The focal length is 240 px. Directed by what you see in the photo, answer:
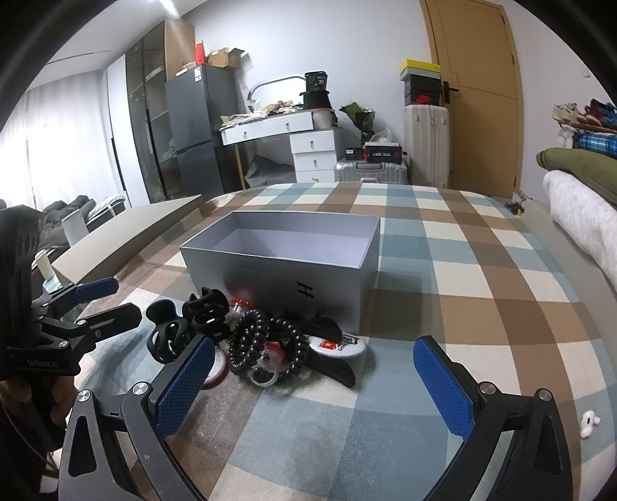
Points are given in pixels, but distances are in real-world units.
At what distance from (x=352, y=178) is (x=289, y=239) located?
1308 millimetres

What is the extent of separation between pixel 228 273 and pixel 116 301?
0.724 ft

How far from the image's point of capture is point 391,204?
43.8 cm

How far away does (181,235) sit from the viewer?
42.1 cm

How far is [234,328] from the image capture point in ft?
0.666

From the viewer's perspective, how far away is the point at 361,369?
15.8 centimetres

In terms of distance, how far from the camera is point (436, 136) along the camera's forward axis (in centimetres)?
126.8

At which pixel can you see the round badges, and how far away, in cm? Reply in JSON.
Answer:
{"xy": [339, 342], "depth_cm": 16.2}

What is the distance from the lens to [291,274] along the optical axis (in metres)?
0.175

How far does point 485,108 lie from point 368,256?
2301 mm

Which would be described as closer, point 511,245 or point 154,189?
point 511,245

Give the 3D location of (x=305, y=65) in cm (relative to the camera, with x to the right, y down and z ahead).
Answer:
(-8.5, -180.3, 154.2)

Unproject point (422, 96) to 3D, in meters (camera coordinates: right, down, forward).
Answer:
(0.755, -1.213, 1.226)

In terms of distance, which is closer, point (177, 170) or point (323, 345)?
point (323, 345)

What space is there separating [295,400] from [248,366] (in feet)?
0.128

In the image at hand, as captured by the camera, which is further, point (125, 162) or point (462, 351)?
point (125, 162)

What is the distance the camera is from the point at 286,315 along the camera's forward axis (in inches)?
7.44

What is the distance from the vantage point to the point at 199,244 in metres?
0.237
